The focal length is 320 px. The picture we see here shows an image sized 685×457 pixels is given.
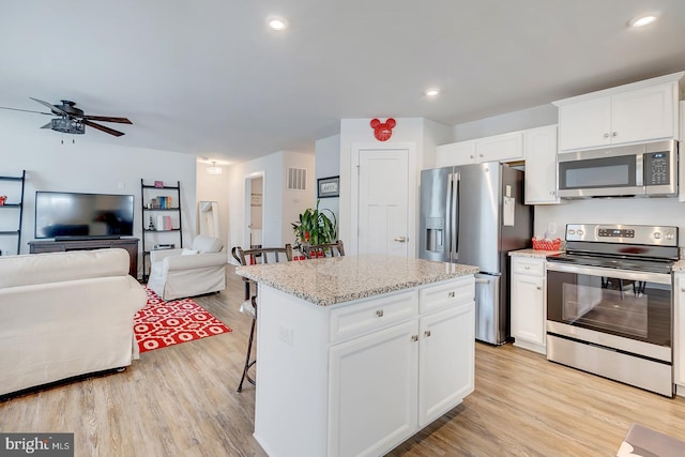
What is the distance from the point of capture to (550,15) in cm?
199

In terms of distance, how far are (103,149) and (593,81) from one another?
7.24 meters

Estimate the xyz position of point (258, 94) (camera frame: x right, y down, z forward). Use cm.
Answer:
(-87, -138, 334)

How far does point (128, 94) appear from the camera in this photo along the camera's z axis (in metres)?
3.40

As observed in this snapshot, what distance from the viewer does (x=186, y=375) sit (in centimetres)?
256

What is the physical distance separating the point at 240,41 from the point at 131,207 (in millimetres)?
4917

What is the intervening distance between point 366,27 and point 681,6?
182 cm

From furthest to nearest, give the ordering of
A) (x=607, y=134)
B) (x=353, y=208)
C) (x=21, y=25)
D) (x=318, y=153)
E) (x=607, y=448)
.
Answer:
(x=318, y=153)
(x=353, y=208)
(x=607, y=134)
(x=21, y=25)
(x=607, y=448)

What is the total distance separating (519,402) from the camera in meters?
2.21

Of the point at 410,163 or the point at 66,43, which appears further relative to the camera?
the point at 410,163

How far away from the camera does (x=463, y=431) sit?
1910 millimetres

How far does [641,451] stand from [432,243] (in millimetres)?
2521

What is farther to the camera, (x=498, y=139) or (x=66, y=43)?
(x=498, y=139)

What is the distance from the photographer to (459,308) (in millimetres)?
2002

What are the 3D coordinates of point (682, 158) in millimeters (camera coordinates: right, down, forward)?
(2595, -531, 2473)

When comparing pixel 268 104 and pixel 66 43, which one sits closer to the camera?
pixel 66 43

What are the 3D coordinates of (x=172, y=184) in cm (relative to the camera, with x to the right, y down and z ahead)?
(-347, -90, 662)

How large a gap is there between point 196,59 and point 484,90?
2.61m

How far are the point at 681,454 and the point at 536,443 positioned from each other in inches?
29.6

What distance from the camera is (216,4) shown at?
193 centimetres

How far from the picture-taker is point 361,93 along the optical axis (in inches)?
128

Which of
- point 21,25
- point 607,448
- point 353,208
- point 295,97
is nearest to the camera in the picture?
point 607,448

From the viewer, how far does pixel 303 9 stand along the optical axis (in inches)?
77.2
